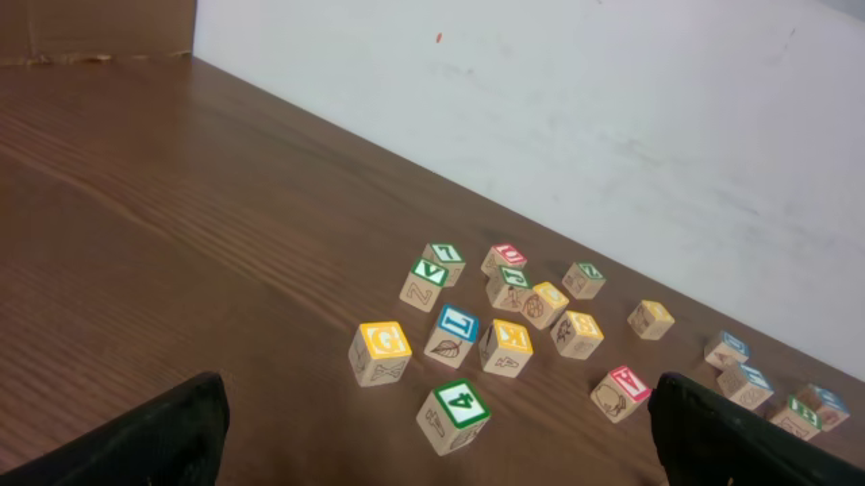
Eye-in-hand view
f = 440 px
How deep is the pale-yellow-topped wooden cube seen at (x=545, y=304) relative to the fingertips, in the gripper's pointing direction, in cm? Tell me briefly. It's 27.1 cm.
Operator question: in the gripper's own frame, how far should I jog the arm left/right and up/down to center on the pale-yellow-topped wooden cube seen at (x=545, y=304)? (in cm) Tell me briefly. Move 10.2 cm right and 15.9 cm down.
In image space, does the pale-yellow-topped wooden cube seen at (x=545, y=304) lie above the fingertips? Yes.
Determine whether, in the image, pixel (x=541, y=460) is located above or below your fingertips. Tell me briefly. In the image, pixel (x=541, y=460) is below the fingertips.
